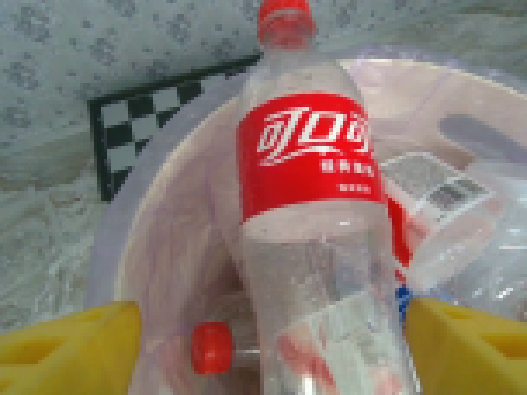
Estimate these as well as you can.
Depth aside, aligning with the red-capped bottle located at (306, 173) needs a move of 1 centimeter right and 3 centimeters up.
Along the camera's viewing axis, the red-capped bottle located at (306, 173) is 12 centimeters out.
